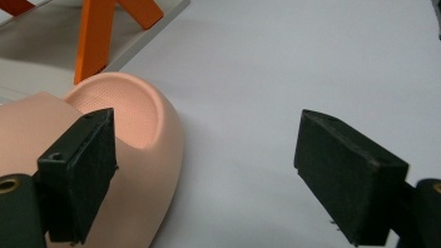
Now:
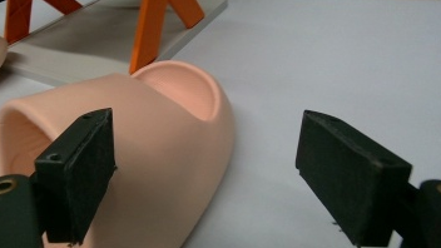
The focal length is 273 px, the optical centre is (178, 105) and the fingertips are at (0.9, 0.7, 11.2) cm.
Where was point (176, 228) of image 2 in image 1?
out of view
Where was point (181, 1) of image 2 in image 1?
[132, 0]
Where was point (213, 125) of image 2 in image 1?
[154, 151]
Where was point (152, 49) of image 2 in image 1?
[100, 56]
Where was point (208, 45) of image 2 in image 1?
[167, 48]
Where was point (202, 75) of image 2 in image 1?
[146, 89]
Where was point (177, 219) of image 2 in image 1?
out of view
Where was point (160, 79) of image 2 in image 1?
[103, 93]
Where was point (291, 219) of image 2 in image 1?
out of view
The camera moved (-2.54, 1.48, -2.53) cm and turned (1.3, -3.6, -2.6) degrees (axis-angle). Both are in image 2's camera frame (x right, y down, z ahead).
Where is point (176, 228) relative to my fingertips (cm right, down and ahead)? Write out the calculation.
In image 1: out of view, so can't triangulate
Estimated depth ≈ 12.9 cm
Right of the camera = (x − centre x) × depth ÷ focal length = (176 − 178) × 12.9 ÷ 273 = -0.1 cm
Down from the camera = (y − centre y) × depth ÷ focal length = (228 − 105) × 12.9 ÷ 273 = 5.8 cm
From the fingertips = (right, down, depth) − fingertips = (-0.1, 5.8, 12.9) − (0.9, 0.7, 11.2) = (-1.0, 5.1, 1.7) cm
Is that point where the fingertips would close? no
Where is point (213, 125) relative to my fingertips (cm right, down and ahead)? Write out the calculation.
In image 1: (154, 151)
Lens distortion: small
With the camera's turn undone = (154, 151) rotated by (-1.3, 3.6, 2.6) degrees = (169, 156)
Parallax in x = 169 − 213 = -44 px
Pixels from centre = 169 − 178 = -9 px
Depth = (focal length × move right − pixels from centre × move ahead) ÷ parallax = (273 × (-2.54) − (-9) × (-2.53)) ÷ (-44) = (-693.42 − 22.77) ÷ (-44) = -716.19 ÷ (-44) = 16.3 cm
Right of the camera = (x − centre x) × depth ÷ focal length = (213 − 178) × 16.3 ÷ 273 = 2.1 cm
Down from the camera = (y − centre y) × depth ÷ focal length = (125 − 105) × 16.3 ÷ 273 = 1.2 cm
From the fingertips = (right, down, depth) − fingertips = (2.1, 1.2, 16.3) − (0.9, 0.7, 11.2) = (1.2, 0.5, 5.1) cm
Is that point where the fingertips would close? no
